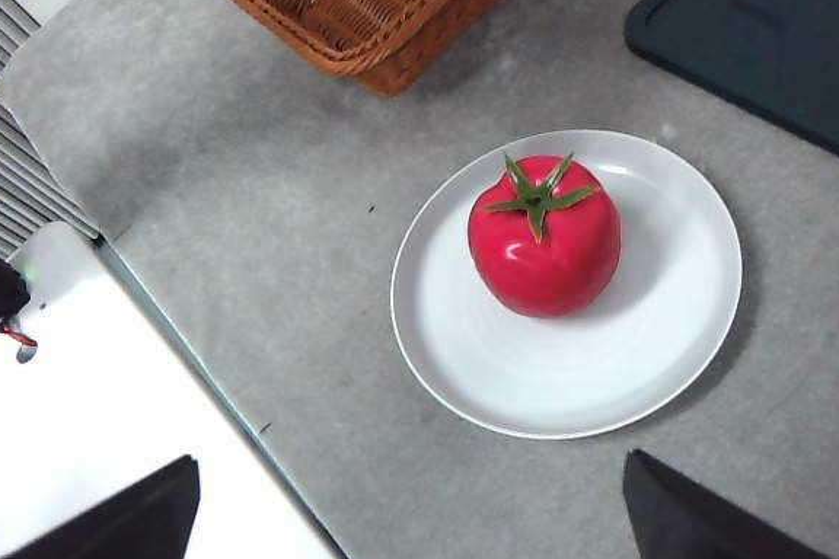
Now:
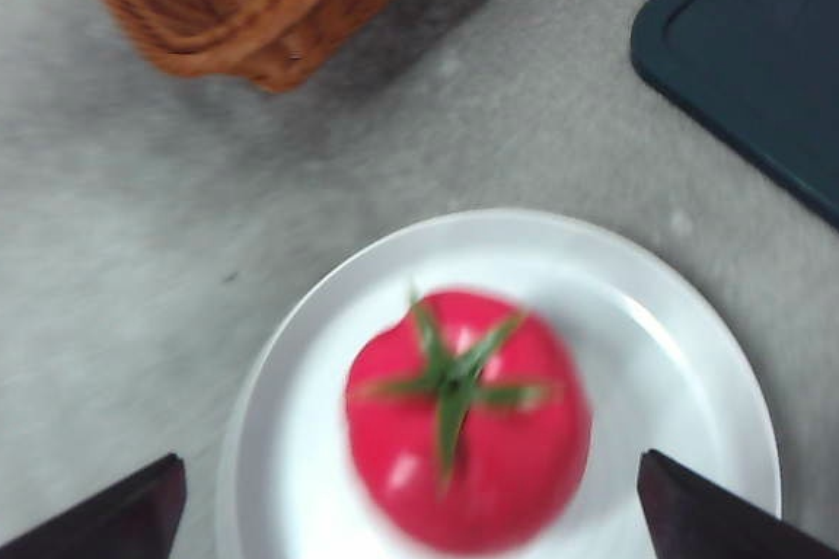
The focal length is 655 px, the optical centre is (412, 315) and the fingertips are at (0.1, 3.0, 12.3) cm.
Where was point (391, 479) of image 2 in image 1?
[506, 256]
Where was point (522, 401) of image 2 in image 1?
[577, 197]
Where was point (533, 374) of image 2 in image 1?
[582, 185]
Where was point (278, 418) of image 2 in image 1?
[419, 274]
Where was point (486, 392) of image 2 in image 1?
[556, 199]
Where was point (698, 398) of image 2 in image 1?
[690, 223]
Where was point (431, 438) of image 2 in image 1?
[527, 229]
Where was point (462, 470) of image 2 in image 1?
[548, 242]
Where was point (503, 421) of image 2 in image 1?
[567, 213]
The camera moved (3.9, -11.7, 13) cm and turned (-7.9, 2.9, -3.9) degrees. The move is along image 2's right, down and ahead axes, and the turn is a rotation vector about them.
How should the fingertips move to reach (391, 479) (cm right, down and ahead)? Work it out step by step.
Match in image 1: (506, 256)
Lens distortion: small
Corrected for the turn = (506, 256) rotated by (7.9, -2.9, 3.9) degrees = (481, 170)
Shift in y = 170 - 479 = -309 px
Pixels from centre = 170 - 315 = -145 px
Depth = (focal length * move down - pixels from centre * move ahead) / shift = (655 * (-11.7) - (-145) * 13) / (-309) = (-7663.5 - (-1885)) / (-309) = -5778.5 / (-309) = 18.7 cm
Right of the camera = (x - centre x) * depth / focal length = (391 - 412) * 18.7 / 655 = -0.6 cm
Down from the camera = (y - centre y) * depth / focal length = (479 - 315) * 18.7 / 655 = 4.7 cm
Offset = (right, down, depth) - fingertips = (-0.6, 4.7, 18.7) - (0.1, 3.0, 12.3) = (-0.7, 1.7, 6.4) cm
Between the fingers? no
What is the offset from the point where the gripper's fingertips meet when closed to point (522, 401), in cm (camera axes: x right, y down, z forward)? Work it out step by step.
Match in image 1: (577, 197)
Lens distortion: small
Corrected for the turn = (577, 197) rotated by (7.9, -2.9, 3.9) degrees = (558, 114)
Shift in y = 114 - 401 = -287 px
Pixels from centre = 114 - 315 = -201 px
Depth = (focal length * move down - pixels from centre * move ahead) / shift = (655 * (-11.7) - (-201) * 13) / (-287) = (-7663.5 - (-2613)) / (-287) = -5050.5 / (-287) = 17.6 cm
Right of the camera = (x - centre x) * depth / focal length = (522 - 412) * 17.6 / 655 = 3.0 cm
Down from the camera = (y - centre y) * depth / focal length = (401 - 315) * 17.6 / 655 = 2.3 cm
Offset = (right, down, depth) - fingertips = (3.0, 2.3, 17.6) - (0.1, 3.0, 12.3) = (2.9, -0.7, 5.3) cm
Between the fingers? no
